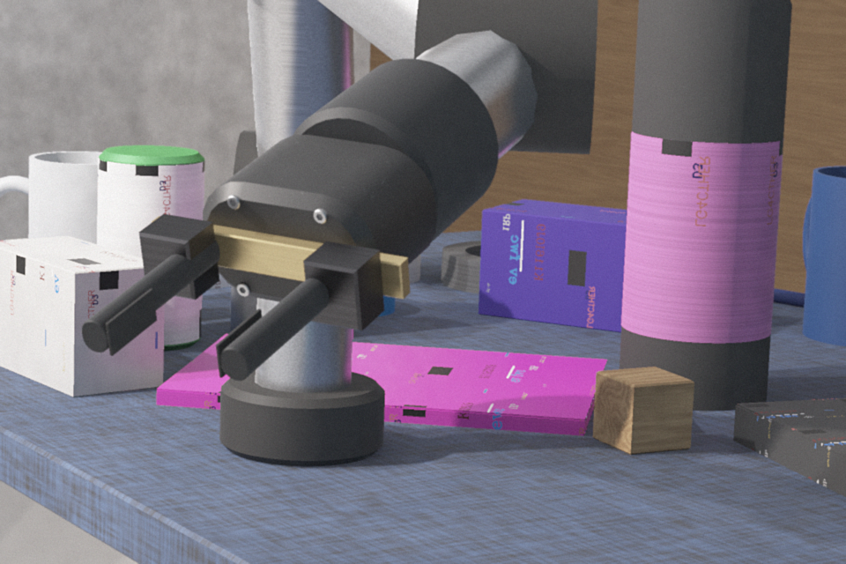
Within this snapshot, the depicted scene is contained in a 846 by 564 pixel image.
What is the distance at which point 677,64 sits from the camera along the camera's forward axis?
50.57 inches

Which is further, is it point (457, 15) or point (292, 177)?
point (457, 15)

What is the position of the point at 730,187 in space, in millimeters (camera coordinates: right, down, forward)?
(174, -54, 1290)

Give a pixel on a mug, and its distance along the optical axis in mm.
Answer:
(826,257), 1518 mm

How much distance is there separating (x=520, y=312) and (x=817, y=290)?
20.1cm

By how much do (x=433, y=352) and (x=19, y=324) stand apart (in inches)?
9.94

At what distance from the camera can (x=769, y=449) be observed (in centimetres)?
120.6

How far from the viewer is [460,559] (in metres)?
1.007

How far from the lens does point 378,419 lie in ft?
3.854

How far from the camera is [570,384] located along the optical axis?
132.5cm

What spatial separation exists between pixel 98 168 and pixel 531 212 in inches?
12.25

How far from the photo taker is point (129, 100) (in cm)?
526.2

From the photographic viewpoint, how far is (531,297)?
1.558m

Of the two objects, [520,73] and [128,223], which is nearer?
[520,73]

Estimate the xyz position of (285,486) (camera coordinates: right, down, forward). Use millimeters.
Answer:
(-67, 100, 1117)

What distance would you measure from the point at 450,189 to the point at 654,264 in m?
0.509

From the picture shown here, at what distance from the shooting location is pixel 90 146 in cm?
521.1

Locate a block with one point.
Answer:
(643, 410)

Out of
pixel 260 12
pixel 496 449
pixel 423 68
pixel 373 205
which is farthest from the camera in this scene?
pixel 496 449
